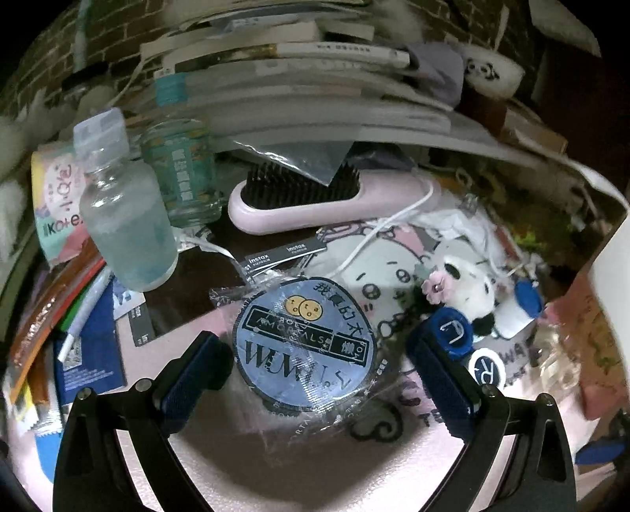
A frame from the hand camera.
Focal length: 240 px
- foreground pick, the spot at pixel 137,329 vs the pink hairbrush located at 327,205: the spot at pixel 137,329
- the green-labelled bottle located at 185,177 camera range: 5.9 inches
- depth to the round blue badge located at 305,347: 4.1 inches
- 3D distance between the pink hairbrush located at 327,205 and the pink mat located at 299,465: 6.2 inches
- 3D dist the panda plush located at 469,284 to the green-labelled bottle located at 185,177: 8.0 inches
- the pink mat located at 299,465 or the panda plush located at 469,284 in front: the pink mat
